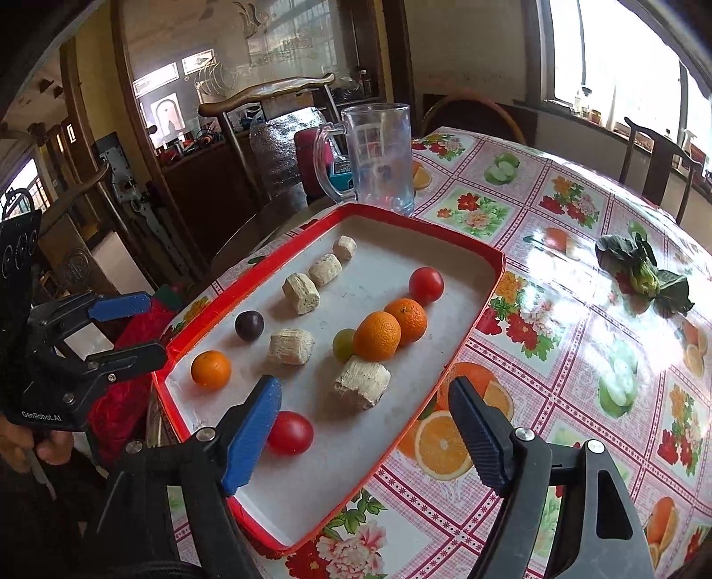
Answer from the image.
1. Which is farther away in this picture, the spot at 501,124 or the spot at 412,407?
the spot at 501,124
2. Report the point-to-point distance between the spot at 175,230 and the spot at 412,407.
about 49.4 inches
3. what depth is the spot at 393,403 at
about 7.3 inches
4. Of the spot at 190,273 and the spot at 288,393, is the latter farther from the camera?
no
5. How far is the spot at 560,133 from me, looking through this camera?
about 37.5 inches
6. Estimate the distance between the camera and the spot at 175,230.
about 38.8 inches
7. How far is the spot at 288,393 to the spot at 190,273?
about 48.9 inches
